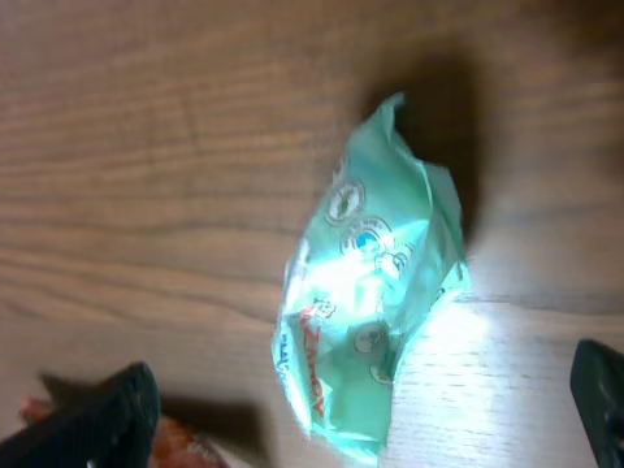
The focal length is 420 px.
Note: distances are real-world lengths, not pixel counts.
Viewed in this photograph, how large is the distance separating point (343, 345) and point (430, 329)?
2.48 inches

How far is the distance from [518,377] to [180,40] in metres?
0.185

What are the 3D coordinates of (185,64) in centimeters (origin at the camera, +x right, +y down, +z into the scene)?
(-4.9, -6.6, 16.9)

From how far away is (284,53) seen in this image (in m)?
0.151

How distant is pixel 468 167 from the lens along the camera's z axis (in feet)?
0.453

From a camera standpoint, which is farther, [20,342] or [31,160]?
[20,342]

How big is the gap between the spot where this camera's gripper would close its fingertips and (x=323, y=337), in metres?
0.024

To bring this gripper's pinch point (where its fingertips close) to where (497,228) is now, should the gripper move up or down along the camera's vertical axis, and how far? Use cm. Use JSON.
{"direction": "up", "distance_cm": 3.6}

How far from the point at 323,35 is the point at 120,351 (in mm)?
206

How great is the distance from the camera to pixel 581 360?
86 millimetres

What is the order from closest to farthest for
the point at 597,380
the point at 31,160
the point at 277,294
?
the point at 597,380 → the point at 277,294 → the point at 31,160

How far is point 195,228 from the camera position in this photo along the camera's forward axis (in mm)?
196

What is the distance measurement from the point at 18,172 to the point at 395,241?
214 mm

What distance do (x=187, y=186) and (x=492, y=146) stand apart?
12.6cm

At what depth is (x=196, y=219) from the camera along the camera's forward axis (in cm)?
19.4

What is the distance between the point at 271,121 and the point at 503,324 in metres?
0.117

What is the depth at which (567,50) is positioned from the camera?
11.6 cm

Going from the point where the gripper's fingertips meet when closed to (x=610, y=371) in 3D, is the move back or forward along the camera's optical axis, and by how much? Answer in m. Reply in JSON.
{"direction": "back", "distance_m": 0.019}

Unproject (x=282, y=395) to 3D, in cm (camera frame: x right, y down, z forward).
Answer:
(-1.4, 8.1, 21.2)

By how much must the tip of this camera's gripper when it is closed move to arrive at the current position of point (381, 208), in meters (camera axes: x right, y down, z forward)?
(0.010, -0.041, 0.015)

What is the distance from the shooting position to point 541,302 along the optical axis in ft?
0.472

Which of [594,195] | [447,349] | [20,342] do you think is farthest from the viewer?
[20,342]

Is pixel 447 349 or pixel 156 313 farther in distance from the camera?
pixel 156 313

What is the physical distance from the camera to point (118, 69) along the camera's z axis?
0.182 metres

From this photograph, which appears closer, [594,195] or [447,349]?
[594,195]

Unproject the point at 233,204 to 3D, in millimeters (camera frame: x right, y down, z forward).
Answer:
(-33, -12, 183)

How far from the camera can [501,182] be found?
0.445ft
